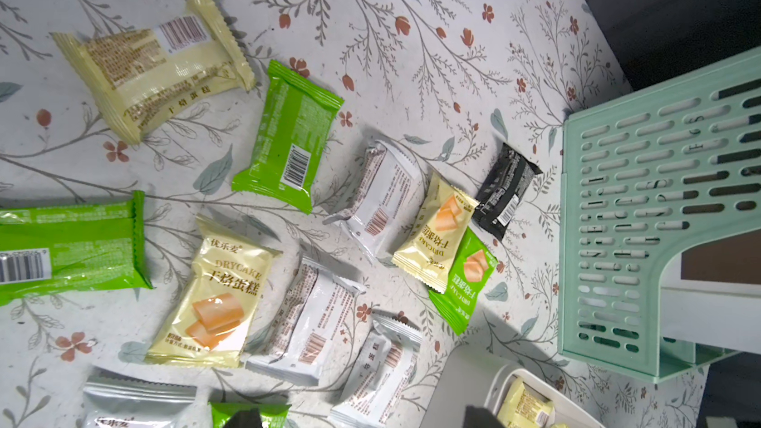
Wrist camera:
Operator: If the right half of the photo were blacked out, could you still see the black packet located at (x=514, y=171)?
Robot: no
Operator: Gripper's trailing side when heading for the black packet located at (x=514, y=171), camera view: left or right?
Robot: left
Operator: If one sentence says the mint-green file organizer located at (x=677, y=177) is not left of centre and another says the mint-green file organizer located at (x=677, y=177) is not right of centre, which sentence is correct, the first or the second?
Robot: the first
